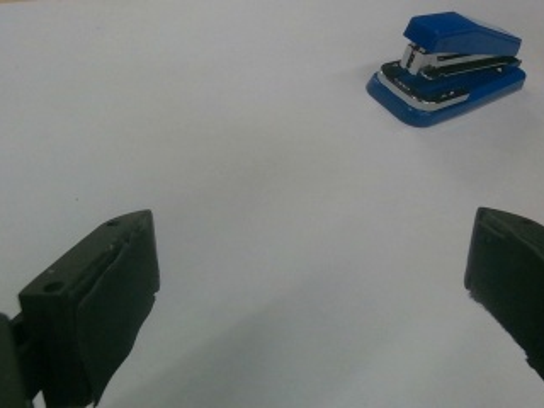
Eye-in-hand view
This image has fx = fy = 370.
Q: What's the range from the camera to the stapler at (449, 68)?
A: 250 mm from the camera.
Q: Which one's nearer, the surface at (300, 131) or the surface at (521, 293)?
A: Should be the surface at (521, 293).
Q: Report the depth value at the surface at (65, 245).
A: The surface at (65, 245) sits about 161 mm away.
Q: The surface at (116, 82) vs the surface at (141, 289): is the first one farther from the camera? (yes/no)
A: Yes.
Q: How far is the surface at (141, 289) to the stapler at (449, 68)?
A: roughly 251 mm
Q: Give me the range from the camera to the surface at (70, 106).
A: Maybe 224 mm.
